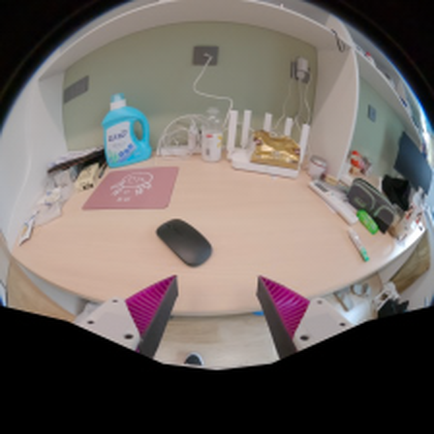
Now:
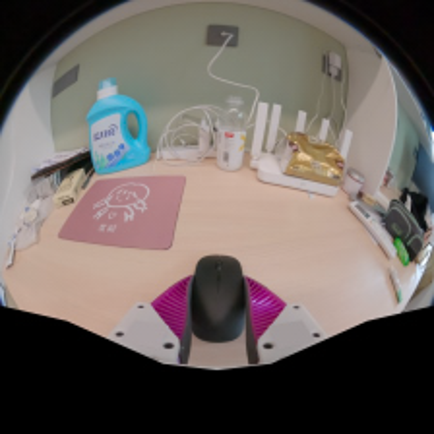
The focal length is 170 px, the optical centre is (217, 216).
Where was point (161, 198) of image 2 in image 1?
[161, 180]
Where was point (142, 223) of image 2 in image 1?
[148, 195]
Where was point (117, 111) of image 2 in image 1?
[126, 119]
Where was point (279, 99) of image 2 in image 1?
[251, 105]
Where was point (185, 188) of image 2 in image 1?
[178, 174]
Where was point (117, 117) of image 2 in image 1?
[127, 124]
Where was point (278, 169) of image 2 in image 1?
[246, 159]
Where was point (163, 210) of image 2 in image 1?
[163, 187]
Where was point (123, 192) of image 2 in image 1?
[133, 178]
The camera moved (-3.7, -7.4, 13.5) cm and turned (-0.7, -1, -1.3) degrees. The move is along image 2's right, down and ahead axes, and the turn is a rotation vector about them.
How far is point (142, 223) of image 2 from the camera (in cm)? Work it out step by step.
In image 1: (148, 195)
Lens distortion: too large to triangulate
Estimated depth ≈ 26.7 cm
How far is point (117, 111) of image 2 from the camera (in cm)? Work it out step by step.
In image 1: (126, 119)
Lens distortion: too large to triangulate
Estimated depth ≈ 30.1 cm
